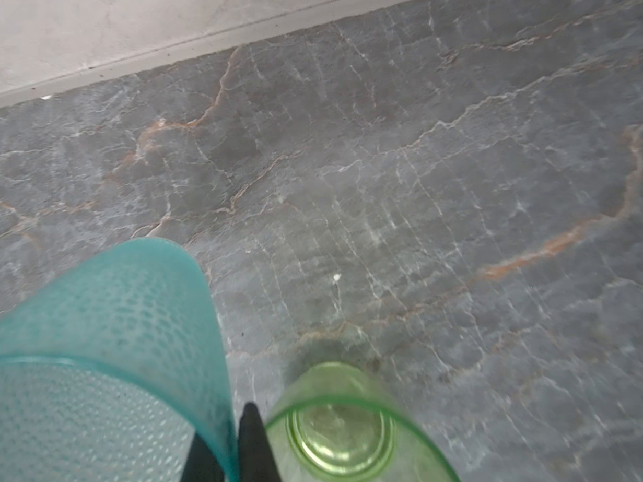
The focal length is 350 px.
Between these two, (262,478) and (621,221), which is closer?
(262,478)

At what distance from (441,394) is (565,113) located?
0.17m

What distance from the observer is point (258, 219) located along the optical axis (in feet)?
0.77

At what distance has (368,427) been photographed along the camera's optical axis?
22.7cm

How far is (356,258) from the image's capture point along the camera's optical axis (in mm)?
233

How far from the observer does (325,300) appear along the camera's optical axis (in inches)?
9.11

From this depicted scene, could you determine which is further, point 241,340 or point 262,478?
point 241,340

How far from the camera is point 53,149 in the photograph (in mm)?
236

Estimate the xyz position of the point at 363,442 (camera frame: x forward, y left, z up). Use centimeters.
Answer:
(22.7, -2.1, -11.1)

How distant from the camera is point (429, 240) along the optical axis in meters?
0.23

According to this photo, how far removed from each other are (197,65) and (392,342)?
22.0cm

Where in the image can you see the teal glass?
(79, 392)

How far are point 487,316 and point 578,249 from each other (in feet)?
0.19

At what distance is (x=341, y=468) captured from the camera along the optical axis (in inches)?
8.88

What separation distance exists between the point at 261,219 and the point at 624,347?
20.2cm

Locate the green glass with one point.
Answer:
(345,441)

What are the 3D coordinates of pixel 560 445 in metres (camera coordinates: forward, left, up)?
(0.229, -0.119, -0.099)

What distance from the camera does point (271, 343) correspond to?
23.0 centimetres

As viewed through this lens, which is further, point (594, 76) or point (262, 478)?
point (594, 76)
